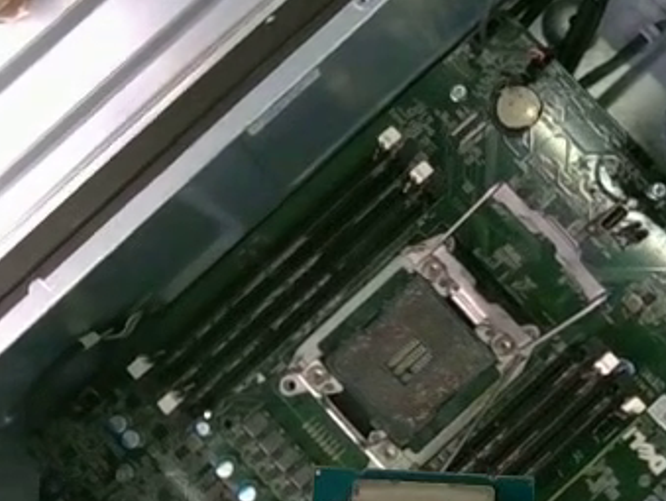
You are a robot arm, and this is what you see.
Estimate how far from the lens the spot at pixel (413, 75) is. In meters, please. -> 0.354 m
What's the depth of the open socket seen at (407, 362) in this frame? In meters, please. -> 0.346 m
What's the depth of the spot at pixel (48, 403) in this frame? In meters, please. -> 0.333 m
